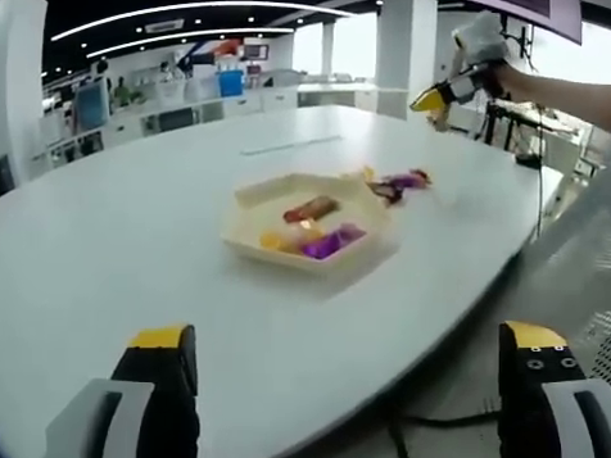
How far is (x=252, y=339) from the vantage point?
212mm

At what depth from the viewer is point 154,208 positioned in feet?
1.359

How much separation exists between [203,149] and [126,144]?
1.661ft

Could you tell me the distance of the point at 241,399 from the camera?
0.165 m

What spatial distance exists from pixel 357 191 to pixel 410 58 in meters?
4.195

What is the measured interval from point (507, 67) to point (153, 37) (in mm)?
7209

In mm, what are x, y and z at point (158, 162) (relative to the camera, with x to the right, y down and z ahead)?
(-403, -169, 641)

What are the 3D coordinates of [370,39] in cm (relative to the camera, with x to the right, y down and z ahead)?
(114.2, -370.7, 424.6)

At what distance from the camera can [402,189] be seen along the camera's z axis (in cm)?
44.6

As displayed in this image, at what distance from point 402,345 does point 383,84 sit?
4705 mm

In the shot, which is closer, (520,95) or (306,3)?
(520,95)

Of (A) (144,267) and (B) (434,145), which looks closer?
(A) (144,267)

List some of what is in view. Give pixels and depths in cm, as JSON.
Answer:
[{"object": "tray", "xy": [259, 193], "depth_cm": 39.4}]

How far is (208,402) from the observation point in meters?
0.161

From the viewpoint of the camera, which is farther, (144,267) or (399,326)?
(144,267)

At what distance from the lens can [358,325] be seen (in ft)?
0.722

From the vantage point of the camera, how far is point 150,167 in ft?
1.993

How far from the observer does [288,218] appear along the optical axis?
0.346 meters
